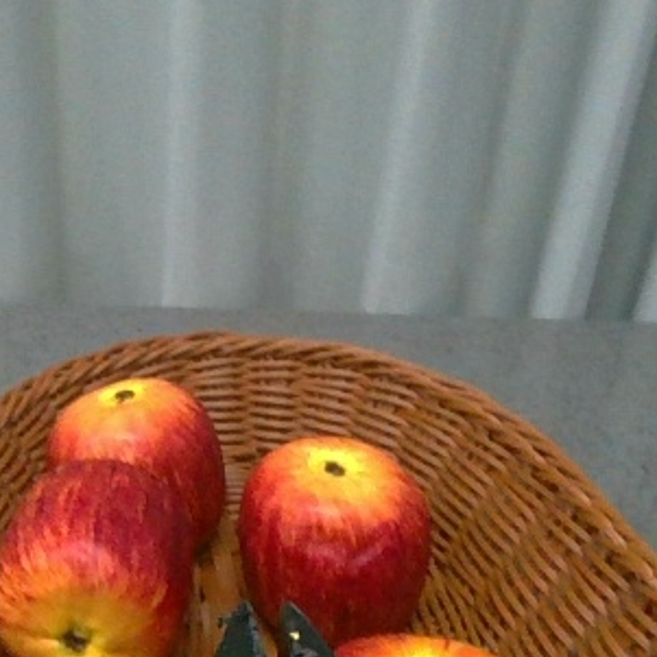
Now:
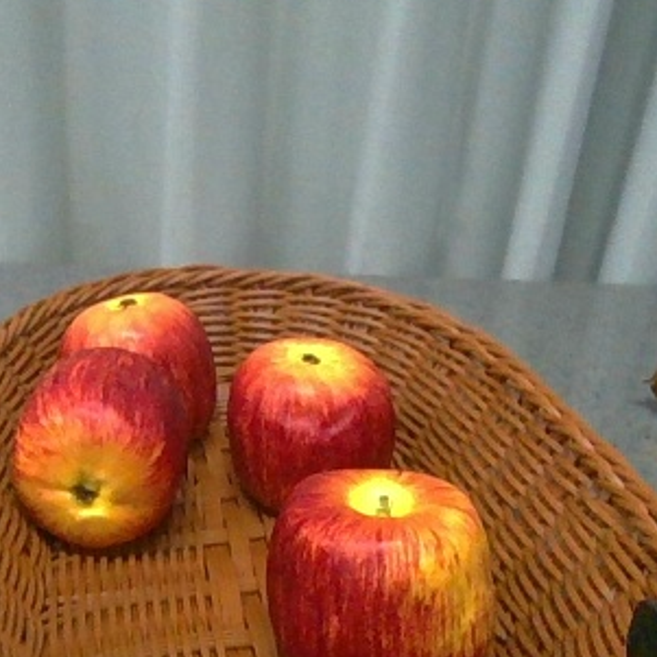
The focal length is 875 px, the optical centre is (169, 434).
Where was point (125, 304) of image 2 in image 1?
[121, 397]
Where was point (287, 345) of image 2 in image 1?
[306, 450]
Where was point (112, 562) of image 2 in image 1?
out of view
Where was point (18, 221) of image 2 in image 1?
[9, 255]
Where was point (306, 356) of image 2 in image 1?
[329, 465]
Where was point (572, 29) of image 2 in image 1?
[613, 50]
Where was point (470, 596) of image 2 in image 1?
out of view
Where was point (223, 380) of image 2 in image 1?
[233, 462]
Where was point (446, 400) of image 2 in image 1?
[485, 501]
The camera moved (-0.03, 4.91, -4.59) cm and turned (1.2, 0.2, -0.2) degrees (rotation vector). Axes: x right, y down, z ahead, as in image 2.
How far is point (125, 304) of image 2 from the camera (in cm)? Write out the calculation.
Same point in image 1: (121, 397)
Lens distortion: small
With the camera's turn undone = (121, 397) rotated by (-1.2, -0.2, 0.2) degrees = (118, 415)
Disparity in y = 415 − 304 = 111 px
Pixels from centre = 415 − 434 = -19 px
Depth = (focal length × move down − pixels from centre × move ahead) ÷ disparity = (875 × 4.91 − (-19) × (-4.59)) ÷ 111 = (4296.25 − 87.21) ÷ 111 = 4209.04 ÷ 111 = 37.9 cm
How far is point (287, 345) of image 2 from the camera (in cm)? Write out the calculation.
Same point in image 1: (306, 450)
Lens distortion: small
With the camera's turn undone = (306, 450) rotated by (-1.2, -0.2, 0.2) degrees = (303, 469)
Disparity in y = 469 − 345 = 124 px
Pixels from centre = 469 − 434 = 35 px
Depth = (focal length × move down − pixels from centre × move ahead) ÷ disparity = (875 × 4.91 − 35 × (-4.59)) ÷ 124 = (4296.25 − (-160.65)) ÷ 124 = 4456.9 ÷ 124 = 35.9 cm
